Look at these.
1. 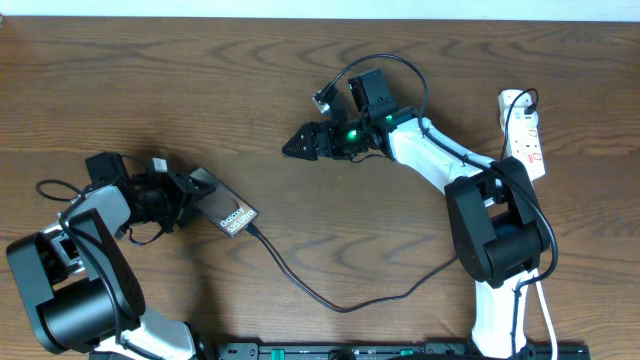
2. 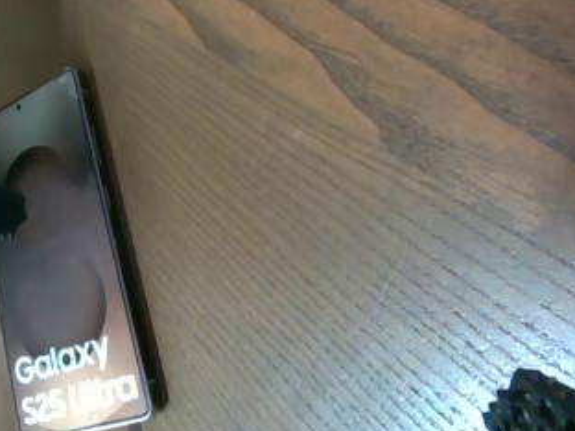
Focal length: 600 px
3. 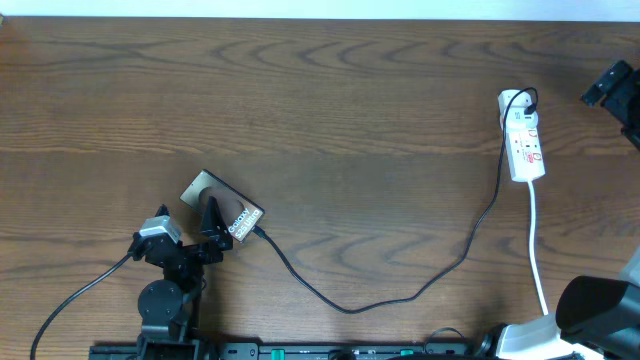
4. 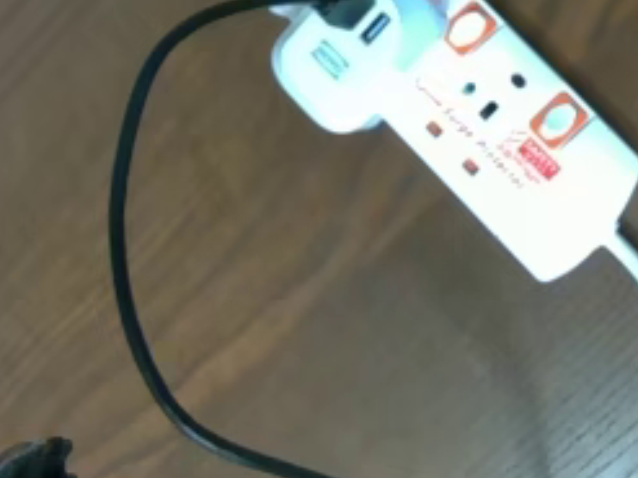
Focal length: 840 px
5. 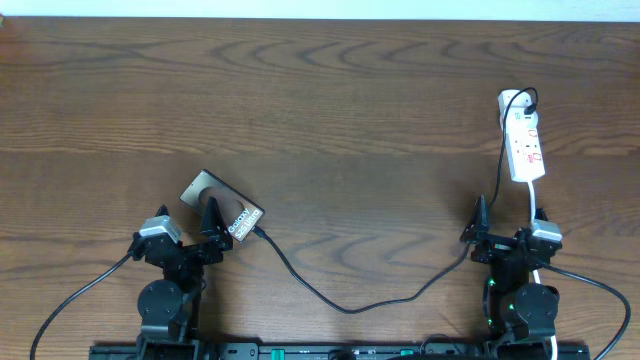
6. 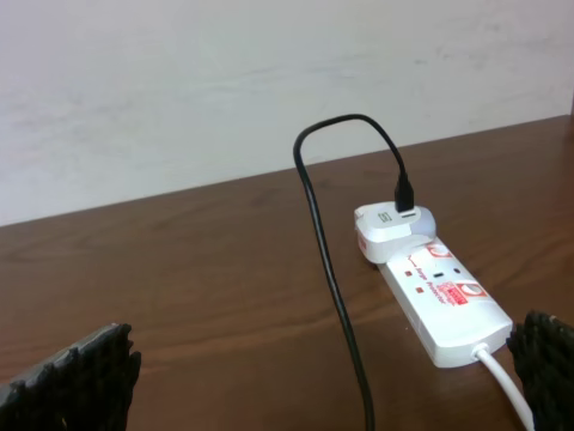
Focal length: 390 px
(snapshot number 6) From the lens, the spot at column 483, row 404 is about 246 mm away.
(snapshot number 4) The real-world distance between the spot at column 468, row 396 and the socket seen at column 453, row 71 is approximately 150 mm.
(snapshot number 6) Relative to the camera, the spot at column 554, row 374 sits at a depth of 68 mm.
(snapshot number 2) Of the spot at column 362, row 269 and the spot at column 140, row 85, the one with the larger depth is the spot at column 140, row 85.
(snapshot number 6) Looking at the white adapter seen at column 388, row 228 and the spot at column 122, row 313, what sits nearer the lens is the white adapter seen at column 388, row 228.
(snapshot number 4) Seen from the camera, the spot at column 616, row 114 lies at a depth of 343 mm.
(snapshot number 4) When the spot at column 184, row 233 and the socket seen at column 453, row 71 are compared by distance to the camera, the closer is the socket seen at column 453, row 71.
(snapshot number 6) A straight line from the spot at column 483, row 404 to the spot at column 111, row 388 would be 244 mm long.
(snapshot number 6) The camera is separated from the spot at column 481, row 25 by 561 mm.
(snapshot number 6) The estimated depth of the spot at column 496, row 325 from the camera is 270 mm.
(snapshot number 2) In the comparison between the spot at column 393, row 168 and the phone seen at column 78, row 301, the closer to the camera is the spot at column 393, row 168.
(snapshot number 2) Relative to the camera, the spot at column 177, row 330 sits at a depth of 229 mm.
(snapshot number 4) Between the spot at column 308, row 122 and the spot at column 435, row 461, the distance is 169 mm.
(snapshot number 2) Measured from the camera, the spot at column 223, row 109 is 206 mm away.
